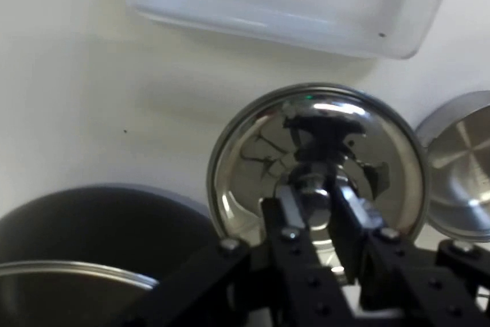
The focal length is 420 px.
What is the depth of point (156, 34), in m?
0.27
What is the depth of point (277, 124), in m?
0.18
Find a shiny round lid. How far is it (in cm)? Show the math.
Pixel: (313, 125)
Endpoints: (208, 167), (424, 158)
Span in pixels = sqrt((424 - 208)^2 + (167 - 158)^2) = 216 px
Actual span ≈ 9.4 cm
Depth = focal length * actual span / span in pixels = 420 * 9.4 / 216 = 18.3 cm
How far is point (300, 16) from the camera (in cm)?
25.3
